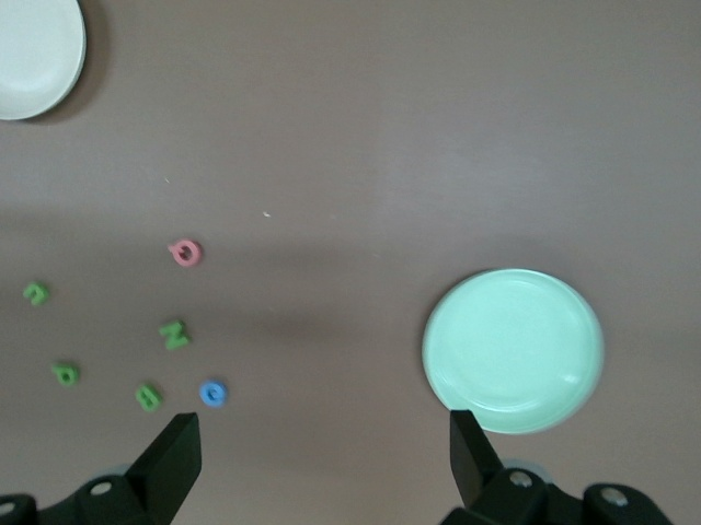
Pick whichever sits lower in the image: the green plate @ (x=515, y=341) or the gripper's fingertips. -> The gripper's fingertips
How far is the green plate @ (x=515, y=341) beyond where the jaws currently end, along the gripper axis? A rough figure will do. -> 34 centimetres
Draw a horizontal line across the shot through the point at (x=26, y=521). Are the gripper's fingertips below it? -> No
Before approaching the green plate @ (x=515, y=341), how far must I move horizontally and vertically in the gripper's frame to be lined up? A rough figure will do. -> Right: 21 centimetres and down: 7 centimetres
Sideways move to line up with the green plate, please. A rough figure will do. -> Right: 21 centimetres
